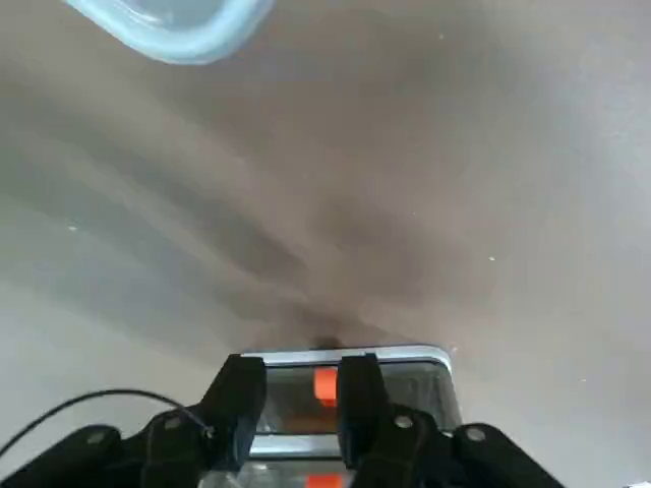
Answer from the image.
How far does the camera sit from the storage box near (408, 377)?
approx. 21.0 centimetres
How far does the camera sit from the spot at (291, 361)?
approx. 22.4 centimetres
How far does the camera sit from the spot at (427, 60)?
approx. 12.5 centimetres
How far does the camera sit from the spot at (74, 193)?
approx. 16.5 centimetres
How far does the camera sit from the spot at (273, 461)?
approx. 18.4 centimetres
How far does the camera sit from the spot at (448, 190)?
approx. 15.6 centimetres
